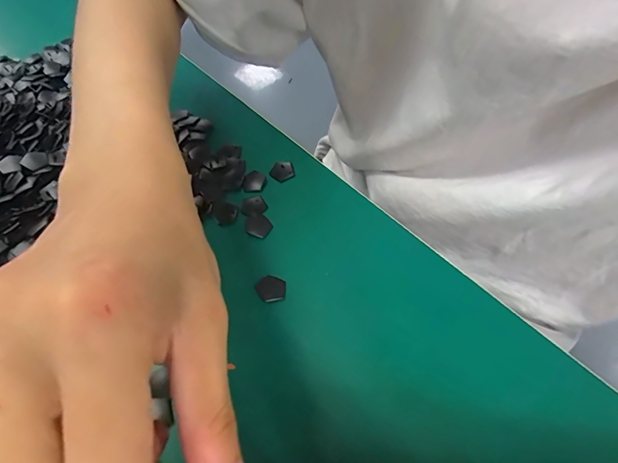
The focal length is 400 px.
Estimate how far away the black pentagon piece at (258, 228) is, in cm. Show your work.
Edge pixels: (245, 226), (272, 226)
Physical size ≈ 2.0 cm
Size in the image = 272 - 245 = 27 px
Depth = focal length · physical size / size in the image = 400 · 2.0 / 27 = 29.6 cm
